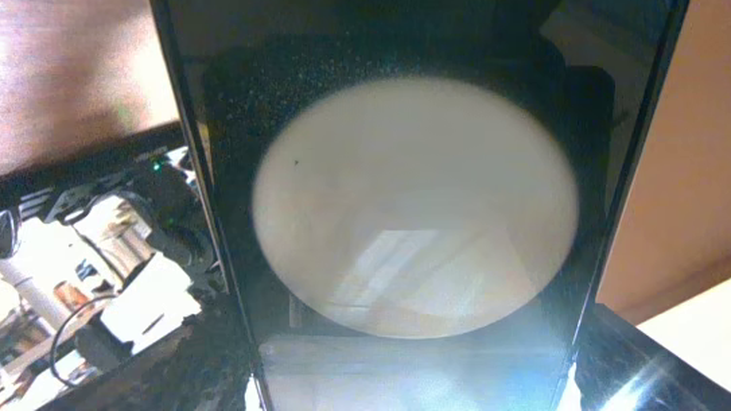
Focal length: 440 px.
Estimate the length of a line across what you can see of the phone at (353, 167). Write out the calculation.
Actual size ~ 7.4 cm
Opposite edges: (195, 167), (634, 168)
Size in pixels = sqrt((634 - 195)**2 + (168 - 167)**2) = 439 px
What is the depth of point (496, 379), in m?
0.098
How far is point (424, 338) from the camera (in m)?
0.090
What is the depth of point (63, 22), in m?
0.275
